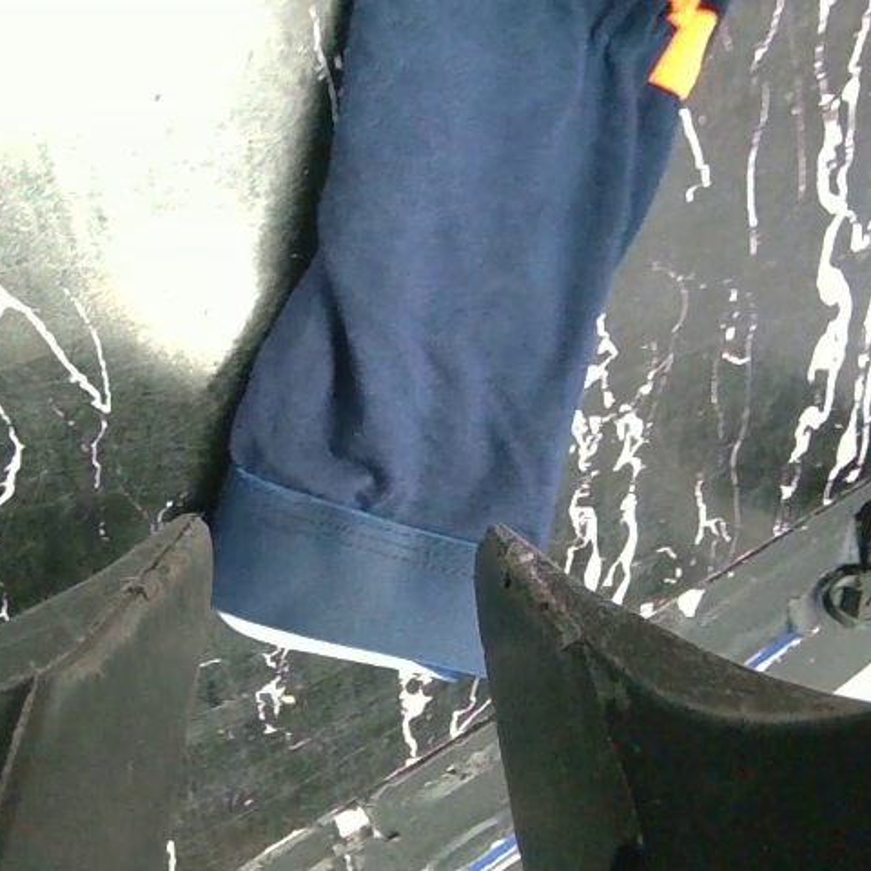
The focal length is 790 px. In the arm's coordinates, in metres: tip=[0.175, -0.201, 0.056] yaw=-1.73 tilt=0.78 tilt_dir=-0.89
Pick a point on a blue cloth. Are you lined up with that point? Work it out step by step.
Blue cloth: pixel (508, 118)
Where the gripper would land if lowered straight down: (271, 490)
Gap right in the picture ≈ 0.062 m
Gap up in the picture ≈ 0.077 m
Picture right, in the arm's axes = (cos(yaw), sin(yaw)) = (cos(-1.73), sin(-1.73)) = (-0.159, -0.987)
Picture up, in the arm's axes = (-sin(yaw), cos(yaw)) = (0.987, -0.159)
Move = gap right × picture right + gap up × picture up = 0.062 × (-0.159, -0.987) + 0.077 × (0.987, -0.159) = (0.066, -0.073) m
Target = tip + move = (0.175, -0.201) + (0.066, -0.073) = (0.241, -0.274) m
Distance to move = √(0.066² + (-0.073)²) = 0.098 m
Lined up (within 0.02 m)? 0.098 ≥ 0.02, so no
